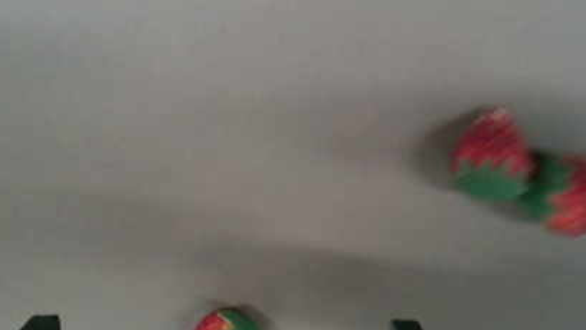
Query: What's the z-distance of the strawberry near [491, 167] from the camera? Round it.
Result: About 21 cm
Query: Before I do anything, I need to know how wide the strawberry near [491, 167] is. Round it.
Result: About 3 cm
